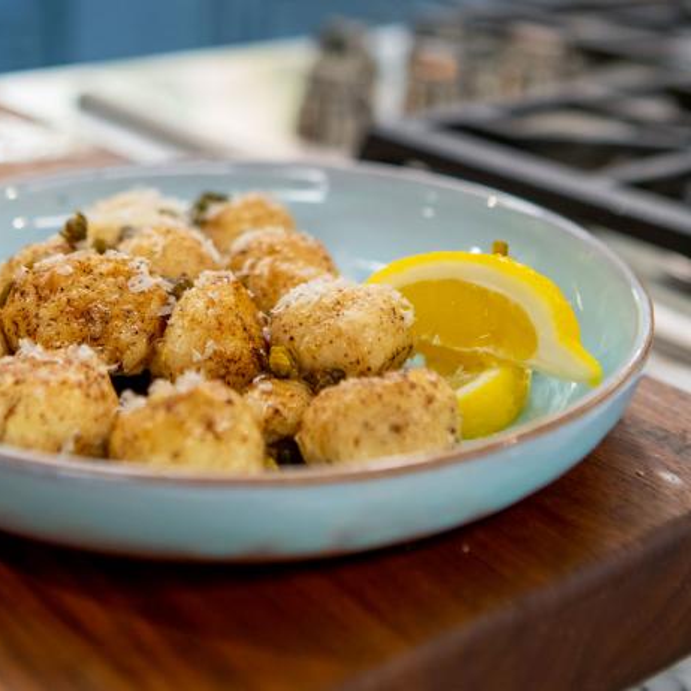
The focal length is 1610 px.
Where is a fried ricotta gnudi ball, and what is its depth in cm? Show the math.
Position in the image: (90, 307)
Edges: (6, 296), (168, 313)
Apparent size = √((168 - 6)² + (313 - 296)²) = 163 px
Real size ≈ 4.7 cm
Distance from the camera = focal length × real size / apparent size = 1610 × 4.7 / 163 = 46.4 cm
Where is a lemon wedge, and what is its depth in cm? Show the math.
Position in the image: (491, 311)
Edges: (386, 266), (602, 371)
Apparent size = √((602 - 386)² + (371 - 266)²) = 240 px
Real size ≈ 7.2 cm
Distance from the camera = focal length × real size / apparent size = 1610 × 7.2 / 240 = 48.3 cm
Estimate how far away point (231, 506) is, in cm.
38.8
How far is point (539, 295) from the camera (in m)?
0.47
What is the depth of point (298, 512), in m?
0.39
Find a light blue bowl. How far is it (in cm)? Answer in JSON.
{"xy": [228, 504], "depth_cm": 38.7}
